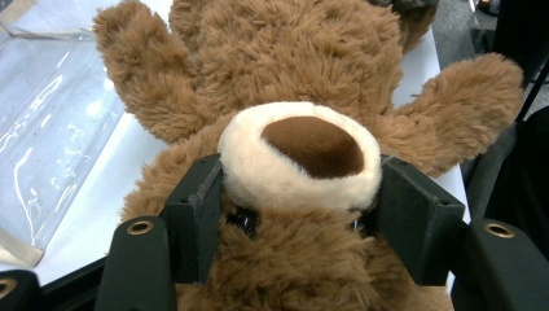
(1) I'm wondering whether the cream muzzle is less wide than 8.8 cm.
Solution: Yes.
